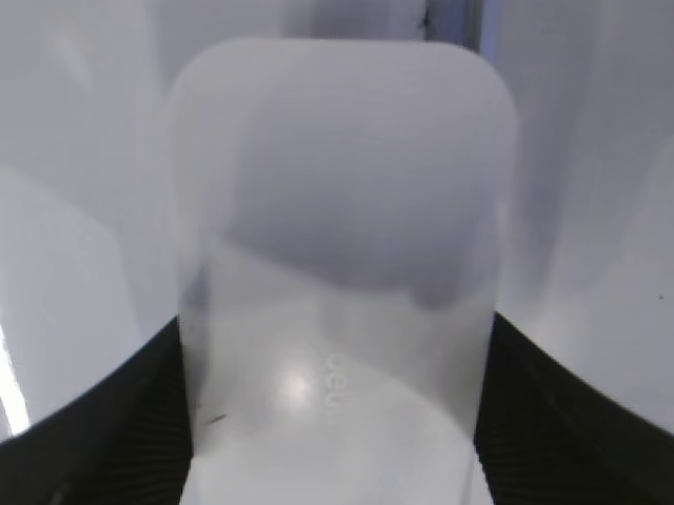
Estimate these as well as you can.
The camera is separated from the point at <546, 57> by 14.5 cm.
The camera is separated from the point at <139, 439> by 8.0 cm.
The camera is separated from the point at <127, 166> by 14.2 cm.
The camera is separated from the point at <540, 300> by 17.4 cm.
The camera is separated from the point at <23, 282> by 15.2 cm.
